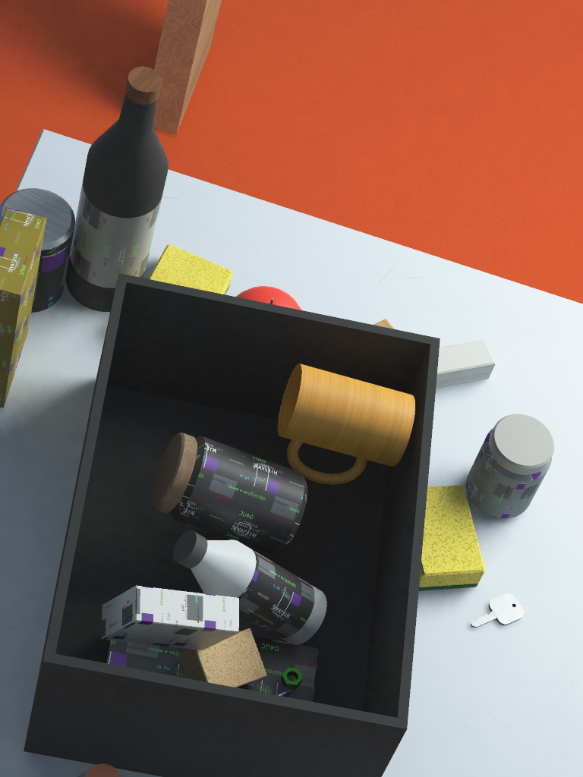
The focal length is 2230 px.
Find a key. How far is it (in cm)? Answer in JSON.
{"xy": [501, 611], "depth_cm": 209.2}
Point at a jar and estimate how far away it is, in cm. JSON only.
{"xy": [510, 466], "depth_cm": 208.2}
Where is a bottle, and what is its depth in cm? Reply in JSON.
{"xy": [254, 586], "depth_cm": 192.4}
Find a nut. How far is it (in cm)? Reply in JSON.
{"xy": [292, 673], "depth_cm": 195.6}
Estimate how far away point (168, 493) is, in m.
1.95
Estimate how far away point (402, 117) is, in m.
3.72
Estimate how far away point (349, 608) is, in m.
2.06
